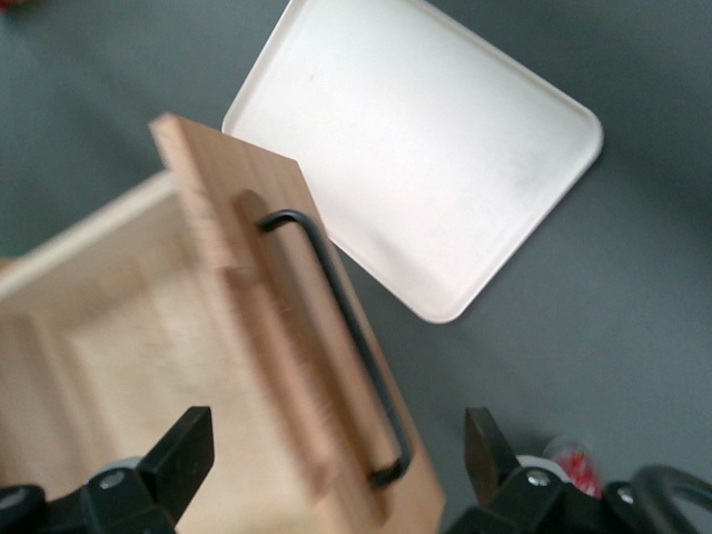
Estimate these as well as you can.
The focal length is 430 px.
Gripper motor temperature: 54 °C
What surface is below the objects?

They are on a plain dark grey surface.

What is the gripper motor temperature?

The gripper motor temperature is 54 °C.

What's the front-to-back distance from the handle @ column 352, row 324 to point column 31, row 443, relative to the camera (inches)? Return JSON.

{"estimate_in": 6}

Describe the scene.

An open, empty-looking wooden drawer with a black handle is on the left, next to a white rectangular tray. Black gripper jaws show at the bottom, and a small red and white object is partly visible near the right jaw. Everything is seen against a dark grey surface.

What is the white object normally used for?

It looks like a tray, which is normally used for holding or carrying things.

